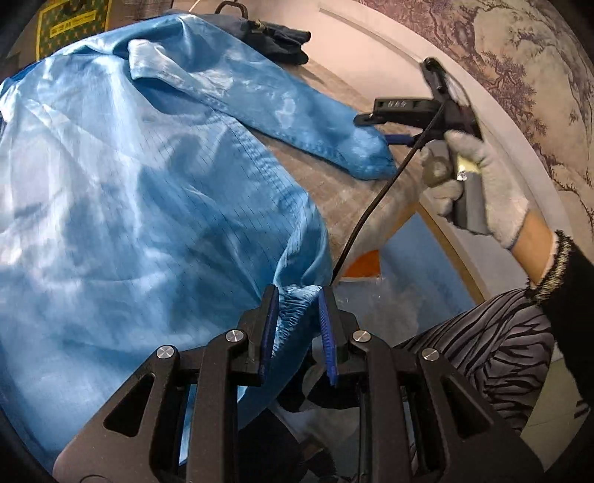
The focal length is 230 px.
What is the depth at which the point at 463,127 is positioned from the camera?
182 mm

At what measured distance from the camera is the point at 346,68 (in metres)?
0.921

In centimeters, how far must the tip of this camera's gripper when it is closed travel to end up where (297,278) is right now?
1.6

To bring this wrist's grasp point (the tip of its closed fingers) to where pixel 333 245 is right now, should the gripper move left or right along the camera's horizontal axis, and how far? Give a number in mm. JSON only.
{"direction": "right", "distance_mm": 33}

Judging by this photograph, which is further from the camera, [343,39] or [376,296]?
[343,39]

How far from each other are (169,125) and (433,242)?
1.001 metres

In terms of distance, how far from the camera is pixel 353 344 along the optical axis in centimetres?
7.7

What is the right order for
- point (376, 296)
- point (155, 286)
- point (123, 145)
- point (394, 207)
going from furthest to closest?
1. point (376, 296)
2. point (394, 207)
3. point (123, 145)
4. point (155, 286)

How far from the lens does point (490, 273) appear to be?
2.674 ft

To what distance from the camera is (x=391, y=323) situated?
0.589 metres

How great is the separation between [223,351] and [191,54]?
39.0 cm

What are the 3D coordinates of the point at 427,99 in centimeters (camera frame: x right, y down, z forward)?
(15.5, -16.2, 20.7)

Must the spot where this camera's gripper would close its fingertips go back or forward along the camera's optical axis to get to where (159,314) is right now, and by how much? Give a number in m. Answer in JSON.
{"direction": "back", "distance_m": 0.022}

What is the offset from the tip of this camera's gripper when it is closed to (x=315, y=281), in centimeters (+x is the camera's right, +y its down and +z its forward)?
(1.2, -0.4, 1.8)

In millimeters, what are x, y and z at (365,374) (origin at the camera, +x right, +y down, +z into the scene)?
(23, 47, 65)

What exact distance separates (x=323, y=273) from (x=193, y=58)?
0.362 meters

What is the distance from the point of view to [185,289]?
0.121 metres

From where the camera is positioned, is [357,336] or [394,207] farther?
[394,207]

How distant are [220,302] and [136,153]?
0.446ft

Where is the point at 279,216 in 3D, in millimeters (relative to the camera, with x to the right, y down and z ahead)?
(-14, -14, 172)

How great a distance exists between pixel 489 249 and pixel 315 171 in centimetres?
103.3

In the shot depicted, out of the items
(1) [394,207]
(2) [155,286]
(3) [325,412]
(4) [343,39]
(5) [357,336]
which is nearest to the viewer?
(5) [357,336]

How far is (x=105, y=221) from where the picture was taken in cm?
11.6

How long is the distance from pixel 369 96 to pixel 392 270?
2.687 ft

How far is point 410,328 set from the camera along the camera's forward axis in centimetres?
60.5

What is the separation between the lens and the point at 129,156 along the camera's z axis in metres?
0.140

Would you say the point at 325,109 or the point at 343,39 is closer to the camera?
the point at 325,109
